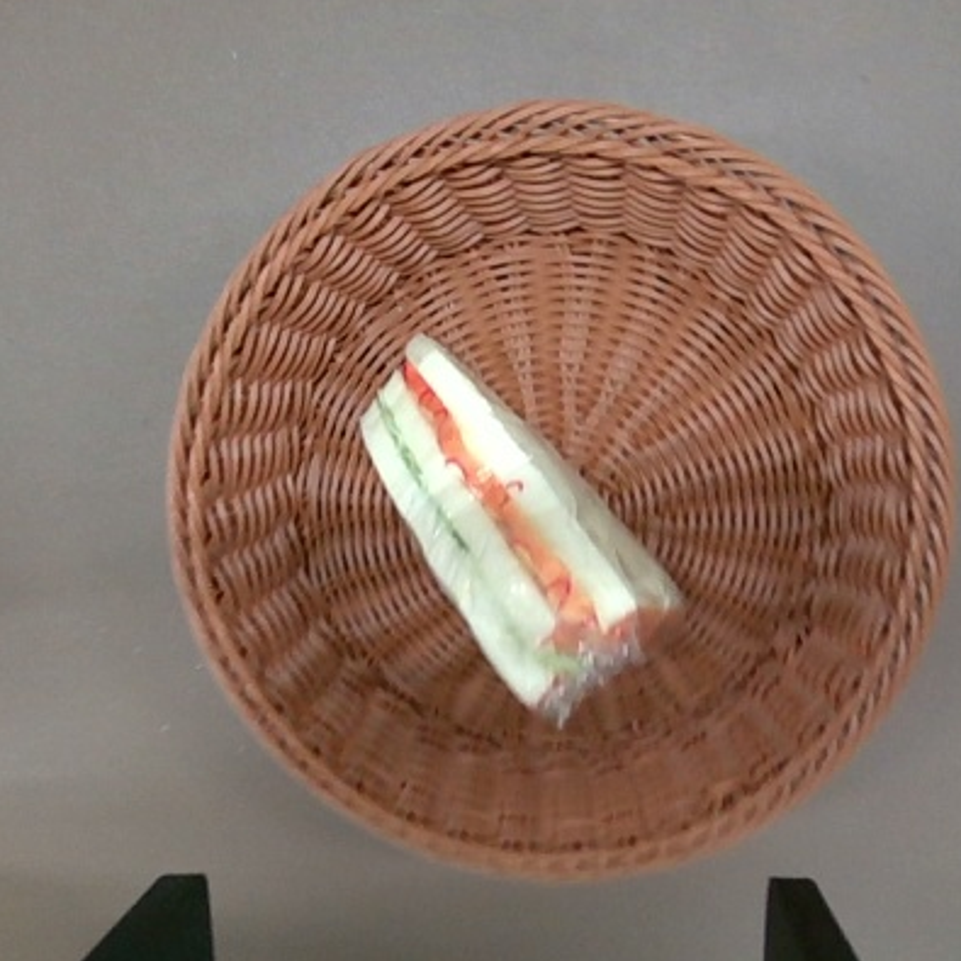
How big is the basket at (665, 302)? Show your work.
Physical span ≈ 28.8 cm
Opposite edges: (212, 316), (910, 665)
Span in pixels = √((910 - 212)² + (665 - 316)²) = 780 px
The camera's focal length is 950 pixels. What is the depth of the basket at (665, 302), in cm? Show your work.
Depth = focal length · physical span / span in pixels = 950 · 28.8 / 780 = 35.1 cm
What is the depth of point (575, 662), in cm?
28.5
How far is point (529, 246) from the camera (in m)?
0.36
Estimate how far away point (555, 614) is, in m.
0.29
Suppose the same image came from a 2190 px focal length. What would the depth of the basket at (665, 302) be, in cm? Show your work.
Depth = focal length · physical span / span in pixels = 2190 · 28.8 / 780 = 80.9 cm
